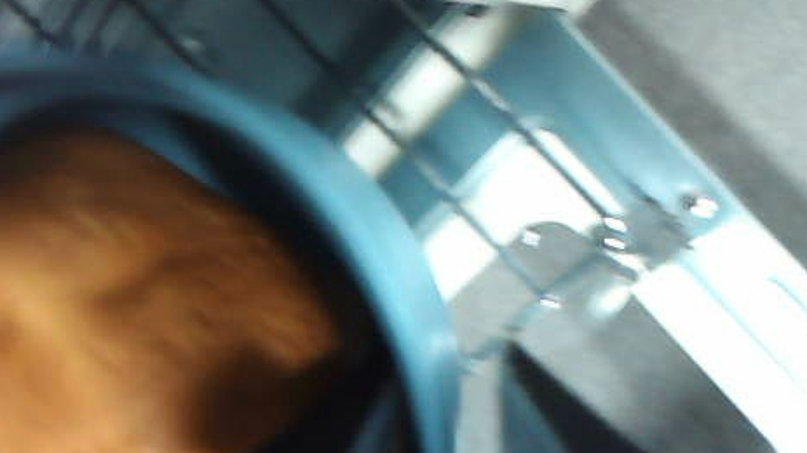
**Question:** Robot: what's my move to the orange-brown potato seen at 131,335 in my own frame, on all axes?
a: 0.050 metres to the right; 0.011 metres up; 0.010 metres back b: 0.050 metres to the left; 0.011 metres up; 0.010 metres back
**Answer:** b

